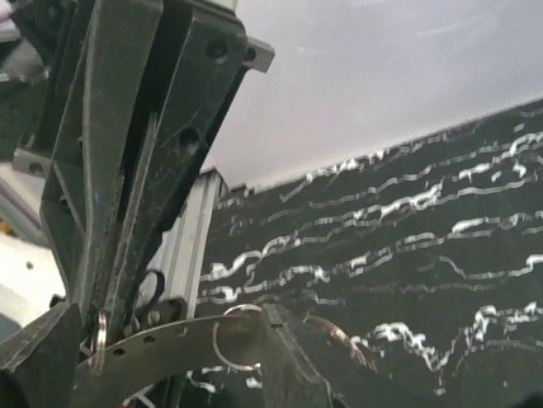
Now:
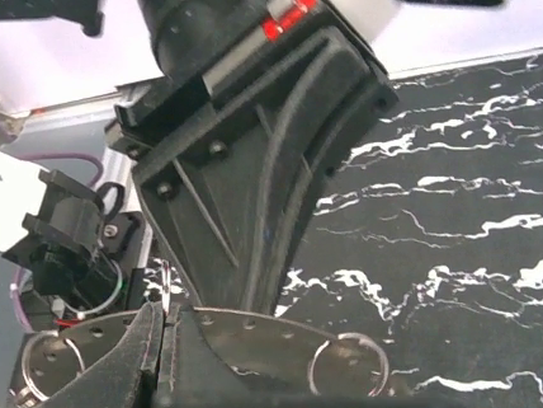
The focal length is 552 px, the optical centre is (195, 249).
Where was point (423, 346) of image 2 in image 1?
[477, 392]
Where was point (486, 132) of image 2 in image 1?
[516, 172]
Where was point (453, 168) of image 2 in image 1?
[486, 210]
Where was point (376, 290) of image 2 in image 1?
[420, 340]
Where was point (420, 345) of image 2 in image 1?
[474, 391]
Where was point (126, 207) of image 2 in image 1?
[168, 294]
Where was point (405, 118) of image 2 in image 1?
[431, 173]
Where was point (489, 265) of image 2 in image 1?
[539, 298]
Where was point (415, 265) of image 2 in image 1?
[459, 309]
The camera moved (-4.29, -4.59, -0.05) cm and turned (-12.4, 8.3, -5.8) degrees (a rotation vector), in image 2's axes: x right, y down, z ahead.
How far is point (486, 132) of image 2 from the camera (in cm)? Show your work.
Match in image 1: (516, 172)
Lens distortion: small
Corrected for the turn = (516, 172) rotated by (12.4, -8.3, 5.8) degrees = (440, 84)
Shift in y = 84 - 132 = -48 px
Pixels from centre = 84 - 249 = -165 px
Depth = (focal length × move down - pixels from centre × move ahead) / shift = (552 × (-4.59) - (-165) × (-0.05)) / (-48) = (-2533.68 - 8.25) / (-48) = -2541.93 / (-48) = 53.0 cm
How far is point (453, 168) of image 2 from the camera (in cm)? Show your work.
Match in image 1: (486, 210)
Lens distortion: small
Corrected for the turn = (486, 210) rotated by (12.4, -8.3, 5.8) degrees = (406, 118)
Shift in y = 118 - 168 = -50 px
Pixels from centre = 118 - 249 = -131 px
Depth = (focal length × move down - pixels from centre × move ahead) / shift = (552 × (-4.59) - (-131) × (-0.05)) / (-50) = (-2533.68 - 6.55) / (-50) = -2540.23 / (-50) = 50.8 cm
